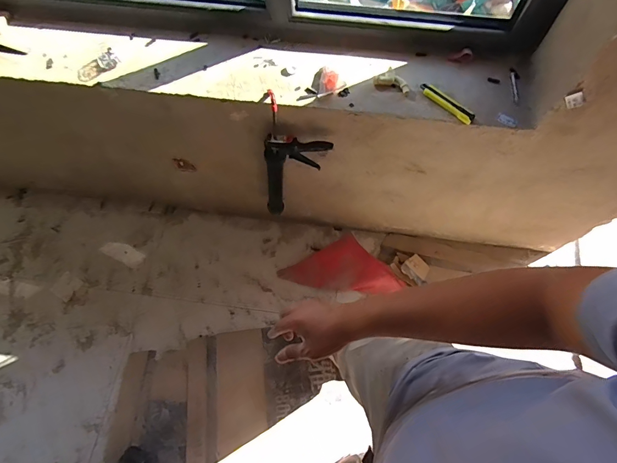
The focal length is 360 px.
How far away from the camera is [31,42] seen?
101.9cm

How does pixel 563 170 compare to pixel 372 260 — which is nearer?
pixel 563 170

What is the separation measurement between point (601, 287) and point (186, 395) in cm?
142.8

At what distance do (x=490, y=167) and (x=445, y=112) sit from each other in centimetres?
27.5

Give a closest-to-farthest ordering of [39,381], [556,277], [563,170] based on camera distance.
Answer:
[556,277] → [563,170] → [39,381]

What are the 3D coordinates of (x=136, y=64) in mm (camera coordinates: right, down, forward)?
(-459, -448, 974)

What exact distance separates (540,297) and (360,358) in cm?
42.3

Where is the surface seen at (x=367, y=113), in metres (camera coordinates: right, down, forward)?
(0.147, -0.293, 0.876)

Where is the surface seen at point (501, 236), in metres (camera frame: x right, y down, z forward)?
(0.778, 0.021, 1.398)

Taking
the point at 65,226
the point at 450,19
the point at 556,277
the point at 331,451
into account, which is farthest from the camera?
the point at 65,226

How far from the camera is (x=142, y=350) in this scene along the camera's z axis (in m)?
1.445

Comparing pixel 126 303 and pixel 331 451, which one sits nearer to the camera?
pixel 331 451

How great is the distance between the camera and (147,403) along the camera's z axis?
1.352 meters

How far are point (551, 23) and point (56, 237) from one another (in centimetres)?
194.1

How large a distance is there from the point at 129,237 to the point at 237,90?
1.003 m

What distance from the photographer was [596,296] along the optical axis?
10.75 inches

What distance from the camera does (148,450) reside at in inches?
50.94

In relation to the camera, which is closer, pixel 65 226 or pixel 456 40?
pixel 456 40

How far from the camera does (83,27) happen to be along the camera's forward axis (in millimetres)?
1044

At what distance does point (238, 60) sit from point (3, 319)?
148.1 centimetres

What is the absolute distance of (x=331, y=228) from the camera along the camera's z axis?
1586mm

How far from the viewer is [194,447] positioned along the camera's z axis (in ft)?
4.319

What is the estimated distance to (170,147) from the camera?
1.229m
